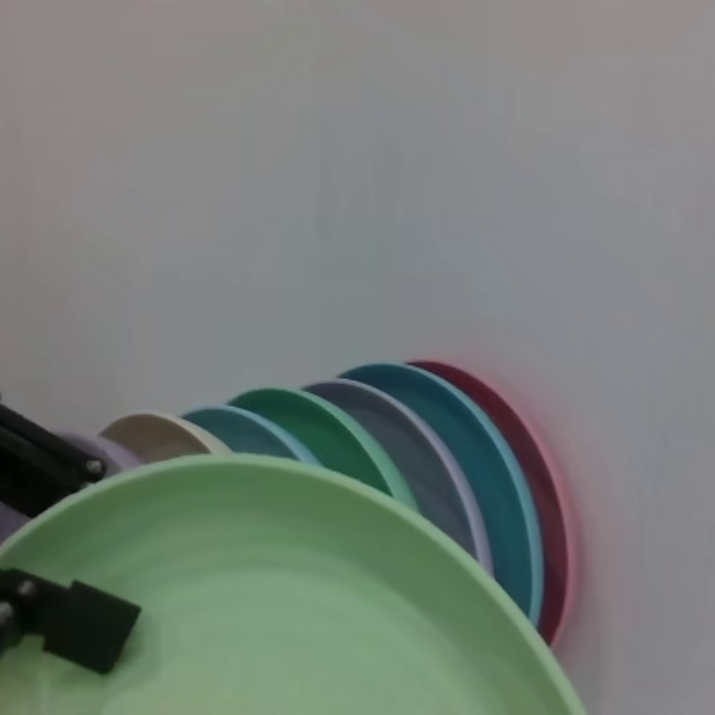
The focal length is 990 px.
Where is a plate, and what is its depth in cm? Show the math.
Location: (449, 412)
Opposite edges: (391, 364), (542, 565)
Span in the image = sqrt((542 - 391)**2 + (565 - 364)**2) = 251 px
Real span ~ 12.0 cm
Depth = focal length * real span / span in the image = 990 * 12.0 / 251 = 47.3 cm
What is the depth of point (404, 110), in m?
0.47
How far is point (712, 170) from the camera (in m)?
0.38
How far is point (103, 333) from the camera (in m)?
0.71
